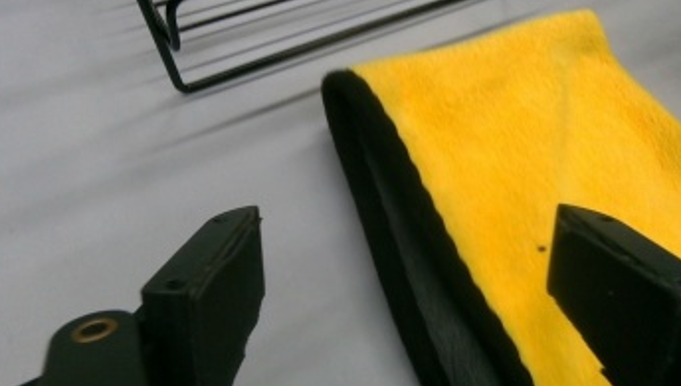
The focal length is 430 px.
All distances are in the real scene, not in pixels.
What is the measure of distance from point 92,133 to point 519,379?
19.0cm

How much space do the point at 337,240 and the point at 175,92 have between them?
10.3cm

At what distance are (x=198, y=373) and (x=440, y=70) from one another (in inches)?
6.38

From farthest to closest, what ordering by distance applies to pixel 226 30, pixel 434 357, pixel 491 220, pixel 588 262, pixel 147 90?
pixel 226 30 → pixel 147 90 → pixel 491 220 → pixel 434 357 → pixel 588 262

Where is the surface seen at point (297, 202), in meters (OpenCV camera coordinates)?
(-0.017, 0.004, 0.175)

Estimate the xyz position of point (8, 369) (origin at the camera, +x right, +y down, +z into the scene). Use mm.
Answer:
(-104, 56, 138)

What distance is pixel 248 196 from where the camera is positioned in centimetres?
17.5

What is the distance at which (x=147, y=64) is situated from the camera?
20.7cm

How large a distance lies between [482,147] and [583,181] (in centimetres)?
4.6

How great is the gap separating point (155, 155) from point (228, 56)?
0.209ft

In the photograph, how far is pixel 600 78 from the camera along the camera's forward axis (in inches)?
8.18

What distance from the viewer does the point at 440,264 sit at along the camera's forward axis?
0.15m

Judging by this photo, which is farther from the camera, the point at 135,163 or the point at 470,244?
the point at 135,163

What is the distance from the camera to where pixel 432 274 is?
156mm

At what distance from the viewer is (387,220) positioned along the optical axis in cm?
16.9

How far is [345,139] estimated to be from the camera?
187 mm

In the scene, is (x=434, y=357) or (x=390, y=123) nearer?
(x=434, y=357)

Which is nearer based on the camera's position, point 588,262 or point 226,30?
point 588,262

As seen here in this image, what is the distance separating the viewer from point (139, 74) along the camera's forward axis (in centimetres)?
20.3

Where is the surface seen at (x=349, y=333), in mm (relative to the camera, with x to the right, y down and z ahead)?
(3, 50, 149)

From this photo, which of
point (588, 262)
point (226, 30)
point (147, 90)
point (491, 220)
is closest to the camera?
point (588, 262)

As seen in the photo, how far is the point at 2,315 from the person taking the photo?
146 millimetres

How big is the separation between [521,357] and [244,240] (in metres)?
0.11
